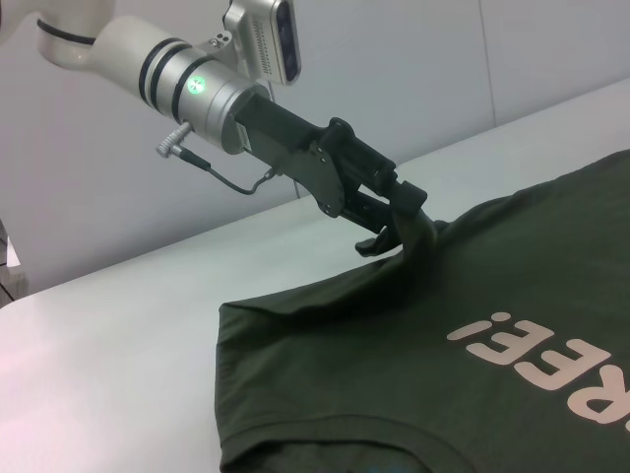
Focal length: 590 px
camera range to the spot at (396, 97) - 96 cm
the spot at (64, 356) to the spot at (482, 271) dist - 39 cm
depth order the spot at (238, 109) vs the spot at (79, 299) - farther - the spot at (79, 299)
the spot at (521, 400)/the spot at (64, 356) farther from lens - the spot at (64, 356)
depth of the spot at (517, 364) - 38 cm
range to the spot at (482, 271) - 51 cm
